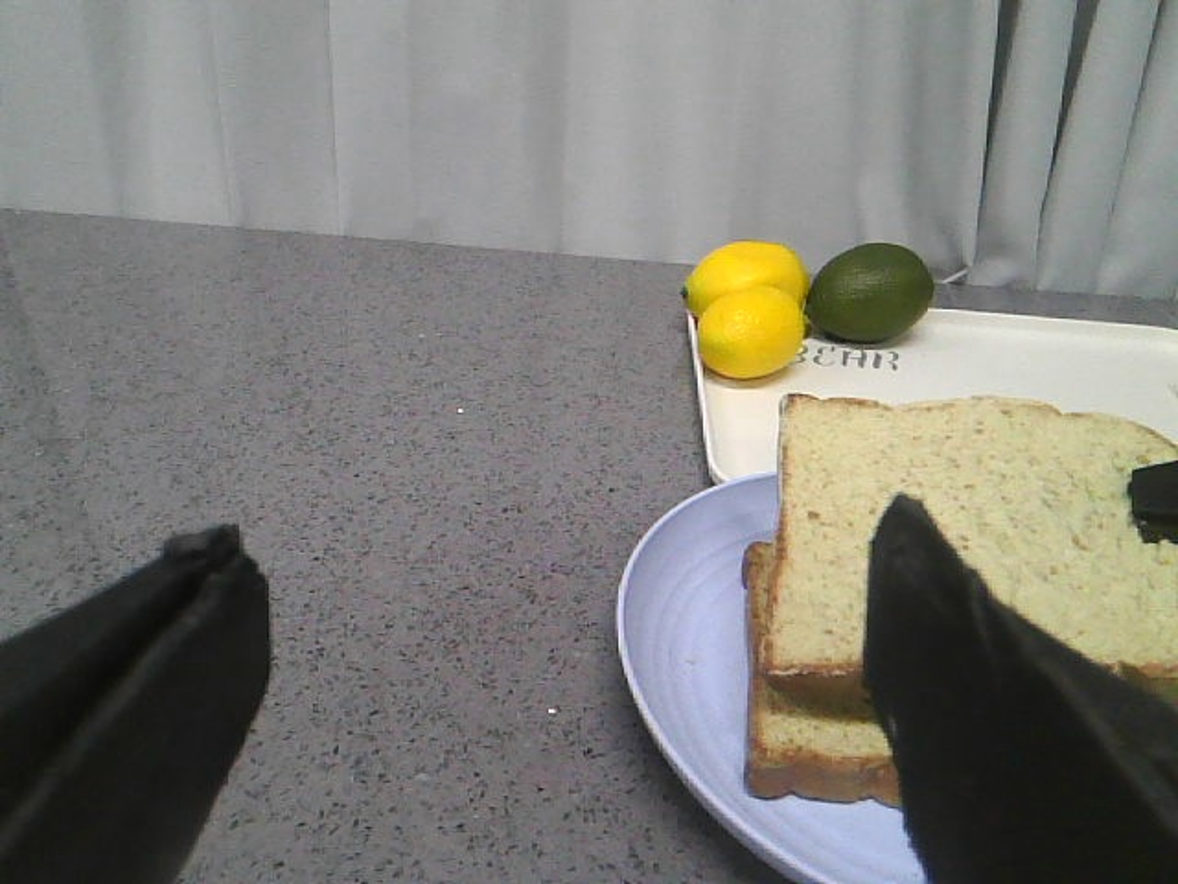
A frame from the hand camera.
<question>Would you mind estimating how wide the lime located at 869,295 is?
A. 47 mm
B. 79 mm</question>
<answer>B</answer>
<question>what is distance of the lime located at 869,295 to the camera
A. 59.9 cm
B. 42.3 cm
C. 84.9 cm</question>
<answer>A</answer>
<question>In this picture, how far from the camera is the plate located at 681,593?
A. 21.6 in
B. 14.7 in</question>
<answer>B</answer>
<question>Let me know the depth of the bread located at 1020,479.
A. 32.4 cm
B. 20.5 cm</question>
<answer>A</answer>
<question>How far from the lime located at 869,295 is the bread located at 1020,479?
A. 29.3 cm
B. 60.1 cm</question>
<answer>A</answer>
